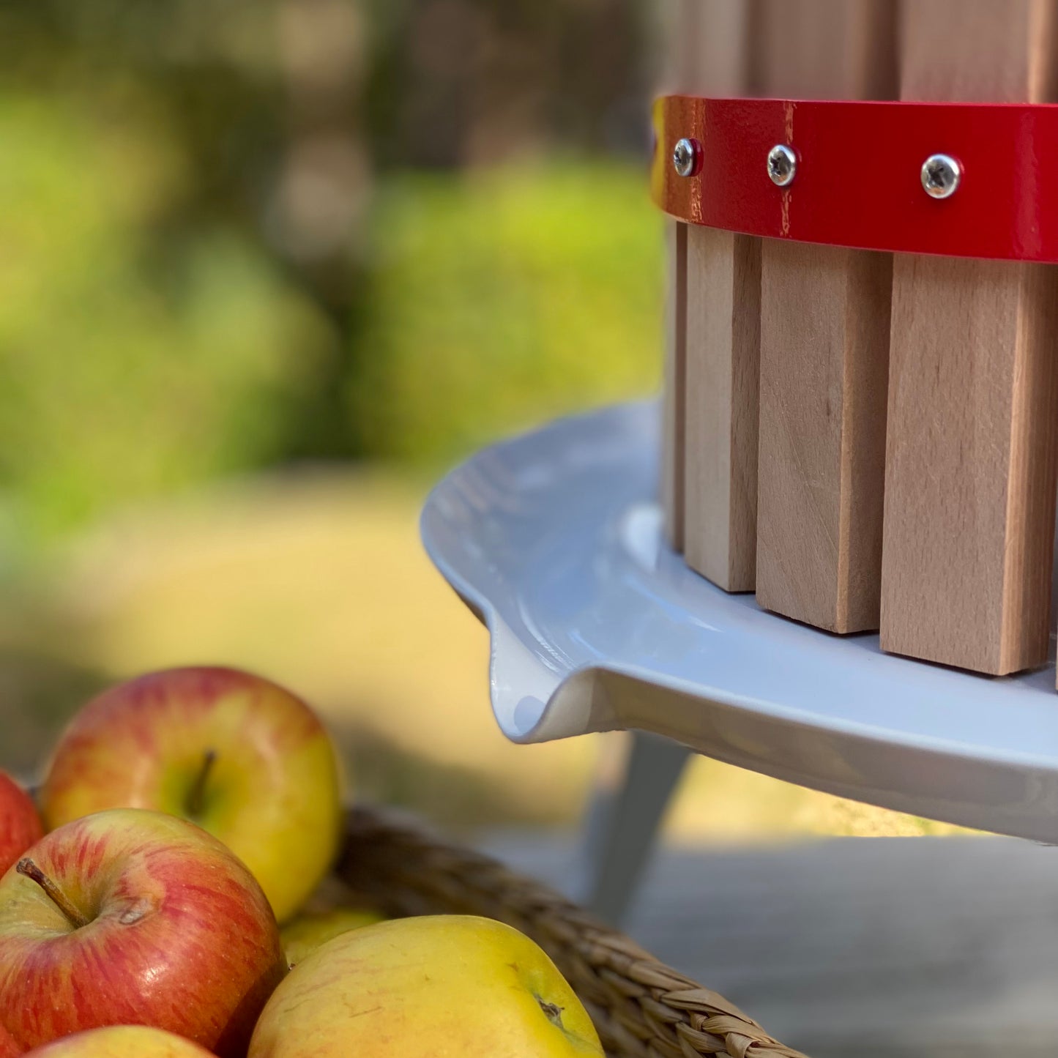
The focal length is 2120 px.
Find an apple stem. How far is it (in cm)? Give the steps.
Location: (52, 892)
Endpoints: (20, 859), (85, 925)
Apparent span = √((85 − 20)² + (925 − 859)²) = 93 px
Real span ≈ 2.0 cm
Depth = focal length × real span / apparent span = 2120 × 2.0 / 93 = 45.6 cm
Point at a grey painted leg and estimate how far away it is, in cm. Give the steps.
Location: (630, 822)
Endpoints: (598, 915), (657, 735)
Apparent span = √((657 − 598)² + (915 − 735)²) = 189 px
Real span ≈ 6.4 cm
Depth = focal length × real span / apparent span = 2120 × 6.4 / 189 = 71.8 cm
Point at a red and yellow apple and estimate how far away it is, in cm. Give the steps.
Location: (211, 769)
Endpoints: (71, 723), (340, 816)
Apparent span = √((340 − 71)² + (816 − 723)²) = 285 px
Real span ≈ 7.2 cm
Depth = focal length × real span / apparent span = 2120 × 7.2 / 285 = 53.6 cm
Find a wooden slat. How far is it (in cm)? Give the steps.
Location: (674, 389)
Endpoints: (674, 220), (674, 547)
Apparent span = 547 − 220 = 327 px
Real span ≈ 8.0 cm
Depth = focal length × real span / apparent span = 2120 × 8.0 / 327 = 51.9 cm
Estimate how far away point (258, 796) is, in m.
0.536
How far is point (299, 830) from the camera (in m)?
0.540
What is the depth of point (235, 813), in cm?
53.4
